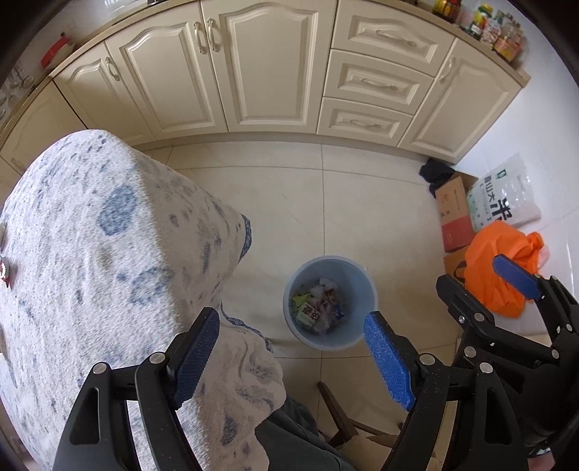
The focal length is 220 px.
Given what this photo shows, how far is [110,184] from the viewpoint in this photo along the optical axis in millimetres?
125

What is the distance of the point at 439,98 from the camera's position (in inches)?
22.57

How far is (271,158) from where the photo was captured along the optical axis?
95.9 centimetres

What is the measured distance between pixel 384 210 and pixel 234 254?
0.815 m

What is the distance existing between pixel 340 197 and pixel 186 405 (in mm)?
923

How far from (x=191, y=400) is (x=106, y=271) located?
94 mm

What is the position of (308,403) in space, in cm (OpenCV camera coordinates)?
(6.7, 54.4, 68.2)

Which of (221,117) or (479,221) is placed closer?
(479,221)

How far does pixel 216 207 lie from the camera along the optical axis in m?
0.241

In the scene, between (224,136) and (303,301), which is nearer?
(303,301)

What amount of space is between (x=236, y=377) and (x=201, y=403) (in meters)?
0.090

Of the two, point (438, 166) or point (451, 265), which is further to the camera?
point (438, 166)

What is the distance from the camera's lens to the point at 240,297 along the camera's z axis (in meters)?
0.788

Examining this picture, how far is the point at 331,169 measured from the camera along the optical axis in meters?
0.954

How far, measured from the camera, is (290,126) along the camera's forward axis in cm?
87.2

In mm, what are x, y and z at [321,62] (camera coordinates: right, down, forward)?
(106, -642, 543)

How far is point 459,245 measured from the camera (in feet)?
2.496
